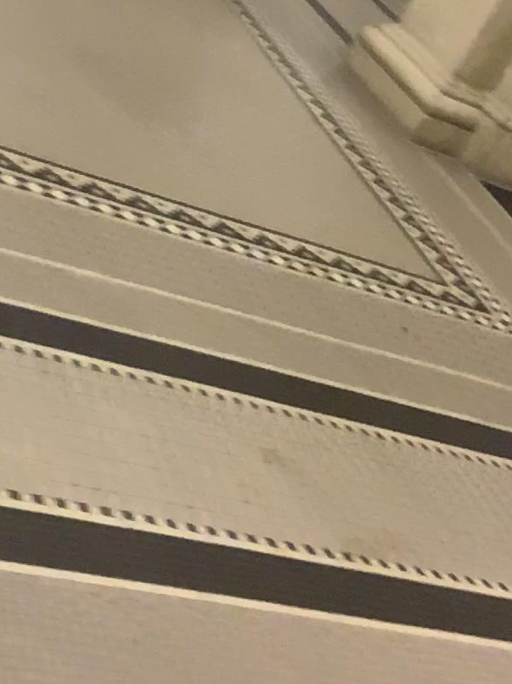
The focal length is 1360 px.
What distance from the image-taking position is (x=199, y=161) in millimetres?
3842

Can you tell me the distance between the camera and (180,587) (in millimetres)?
2194

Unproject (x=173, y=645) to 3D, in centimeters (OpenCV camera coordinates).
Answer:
(-12, 44, 205)

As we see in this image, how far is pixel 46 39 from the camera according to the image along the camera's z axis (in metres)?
4.05

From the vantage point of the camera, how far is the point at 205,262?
3251 mm

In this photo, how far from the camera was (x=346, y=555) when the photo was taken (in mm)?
2505

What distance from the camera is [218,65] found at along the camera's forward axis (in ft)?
15.4

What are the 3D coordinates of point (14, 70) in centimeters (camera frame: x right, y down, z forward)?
(-67, -75, 369)

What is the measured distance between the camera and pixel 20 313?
263cm

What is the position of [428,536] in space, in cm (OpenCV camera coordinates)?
(33, 37, 271)

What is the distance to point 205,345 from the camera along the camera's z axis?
2.90 meters

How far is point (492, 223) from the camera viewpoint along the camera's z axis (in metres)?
4.64
